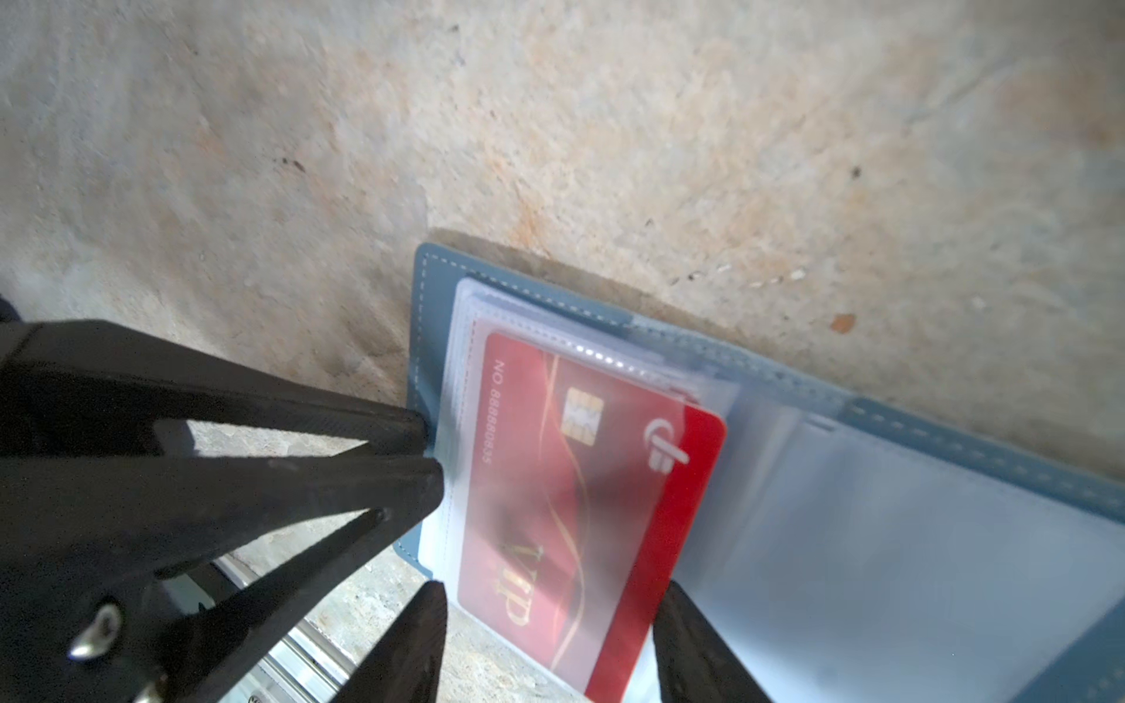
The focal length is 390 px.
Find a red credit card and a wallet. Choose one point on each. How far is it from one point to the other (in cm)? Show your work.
Red credit card: pixel (595, 455), depth ≈ 8.7 cm
Wallet: pixel (904, 562), depth ≈ 7.6 cm
Offset across the image ≈ 6.1 cm
Depth offset = 8.7 - 7.6 = 1.1 cm
Straight-line distance = sqrt(offset across the image^2 + depth offset^2) = sqrt(6.1^2 + 1.1^2) = 6.2 cm
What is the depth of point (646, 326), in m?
0.09
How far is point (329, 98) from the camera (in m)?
0.10
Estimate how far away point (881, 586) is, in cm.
7.8
